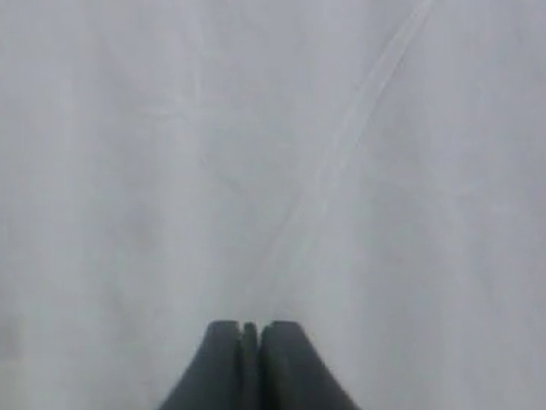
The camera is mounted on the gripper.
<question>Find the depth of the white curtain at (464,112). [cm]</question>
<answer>68.4 cm</answer>
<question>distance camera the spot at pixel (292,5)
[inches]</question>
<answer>25.5 in</answer>
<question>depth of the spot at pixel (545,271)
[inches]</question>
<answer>27.9 in</answer>
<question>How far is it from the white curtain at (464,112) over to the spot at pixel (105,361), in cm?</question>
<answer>39.1 cm</answer>
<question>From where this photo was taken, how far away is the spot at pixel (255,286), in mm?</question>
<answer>645 mm</answer>
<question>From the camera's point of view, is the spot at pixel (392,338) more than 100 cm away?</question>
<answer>no</answer>
